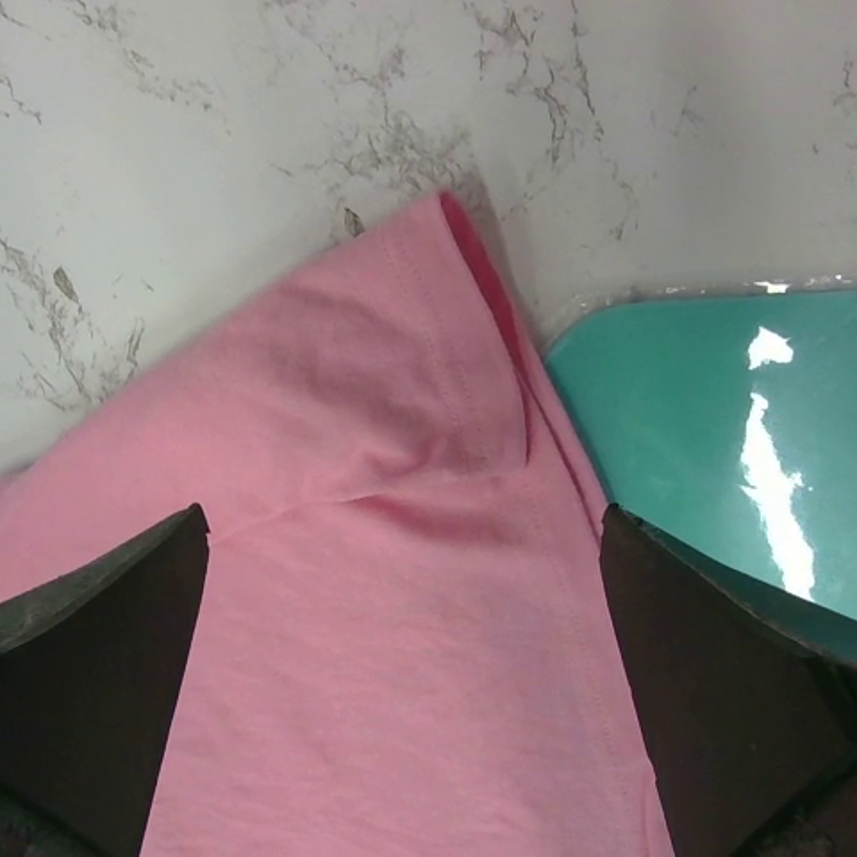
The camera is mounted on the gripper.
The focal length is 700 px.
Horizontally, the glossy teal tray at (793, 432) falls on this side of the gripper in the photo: right
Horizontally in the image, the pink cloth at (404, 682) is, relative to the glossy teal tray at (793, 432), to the left.
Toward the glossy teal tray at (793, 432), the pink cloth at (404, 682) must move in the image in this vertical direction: up.
